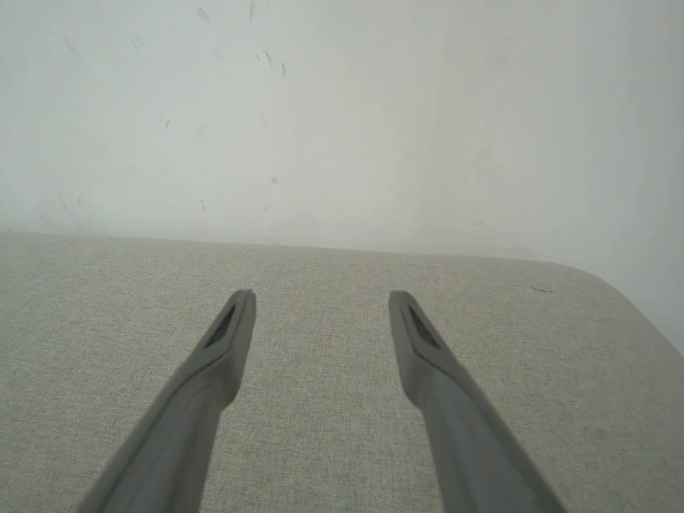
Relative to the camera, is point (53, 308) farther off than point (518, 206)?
no
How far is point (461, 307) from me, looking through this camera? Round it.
about 0.34 m
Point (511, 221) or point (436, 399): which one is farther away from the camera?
point (511, 221)
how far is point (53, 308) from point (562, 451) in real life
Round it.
about 0.42 m
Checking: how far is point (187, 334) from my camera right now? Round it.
about 0.28 m
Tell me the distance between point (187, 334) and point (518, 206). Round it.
about 0.47 m
